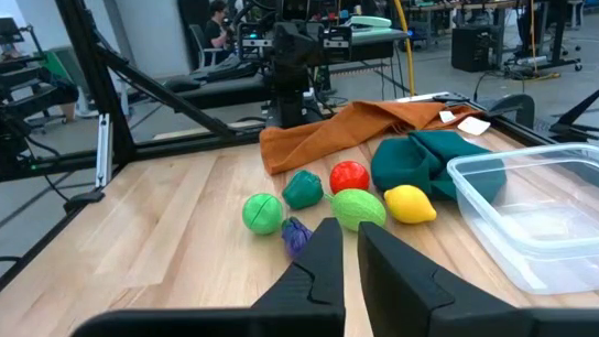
Question: Checking: how far is the spot at pixel (555, 128) from the spot at pixel (213, 216) in centimetres? No need to be exact. Spell it out.
Answer: One hundred centimetres

Question: closer one? the spot at pixel (404, 164) / the spot at pixel (374, 322)
Answer: The spot at pixel (374, 322)

Question: I'd like the distance from the camera to the spot at pixel (437, 142). [centimetres] No need to be exact. Spell it out.
Answer: Fifty centimetres

Question: Work out which of the spot at pixel (555, 128) and the spot at pixel (259, 215) is closer to the camera.
Answer: The spot at pixel (259, 215)

